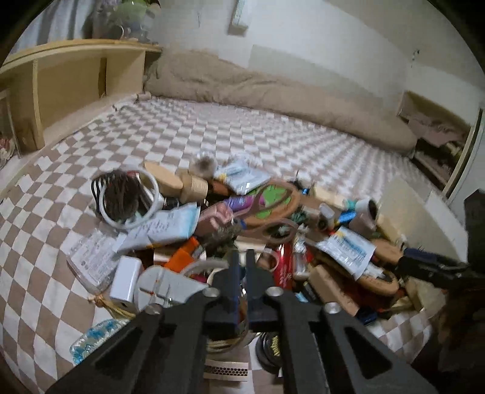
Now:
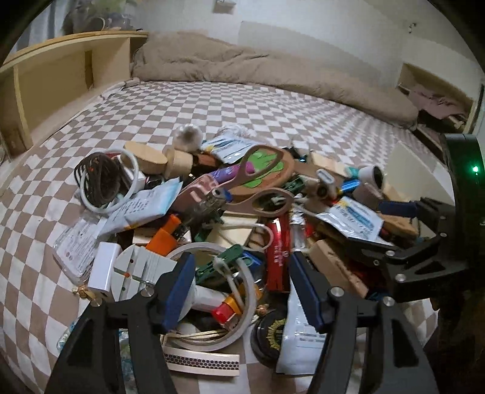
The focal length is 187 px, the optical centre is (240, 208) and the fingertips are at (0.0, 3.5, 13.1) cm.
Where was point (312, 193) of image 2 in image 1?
[314, 225]
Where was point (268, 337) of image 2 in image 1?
[272, 346]
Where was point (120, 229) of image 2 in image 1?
[142, 247]
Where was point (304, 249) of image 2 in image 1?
[304, 273]
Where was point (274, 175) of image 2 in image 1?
[282, 207]
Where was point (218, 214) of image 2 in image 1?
[232, 239]
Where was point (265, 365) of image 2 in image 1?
[268, 371]
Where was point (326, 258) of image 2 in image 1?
[322, 281]
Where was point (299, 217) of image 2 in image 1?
[300, 246]
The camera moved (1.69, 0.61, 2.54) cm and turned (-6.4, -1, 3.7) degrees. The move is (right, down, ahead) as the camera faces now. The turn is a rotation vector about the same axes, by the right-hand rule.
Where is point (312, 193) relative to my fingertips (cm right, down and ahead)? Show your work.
In image 1: (314, 225)
Lens distortion: small
Without the rotation = (314, 225) rotated by (6.4, 1, -3.7) degrees = (318, 199)
Disparity in x = 318 − 312 = 6 px, too small to triangulate
Depth by eye ≈ 18.2 cm
Right of the camera ≈ 7.4 cm
Down from the camera ≈ -1.5 cm
From the fingertips = (right, down, depth) − fingertips = (7.4, -1.5, 18.2) − (0.0, 3.5, 13.1) = (7.4, -5.0, 5.1) cm
Is that point where the fingertips would close? no
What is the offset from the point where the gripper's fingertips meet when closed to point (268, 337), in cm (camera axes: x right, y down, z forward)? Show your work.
In image 1: (272, 346)
Lens distortion: too large to triangulate
Depth by eye ≈ 12.0 cm
Right of the camera ≈ 2.2 cm
Down from the camera ≈ 10.1 cm
From the fingertips = (right, down, depth) − fingertips = (2.2, 10.1, 12.0) − (0.0, 3.5, 13.1) = (2.2, 6.6, -1.1) cm
Is that point where the fingertips would close? no
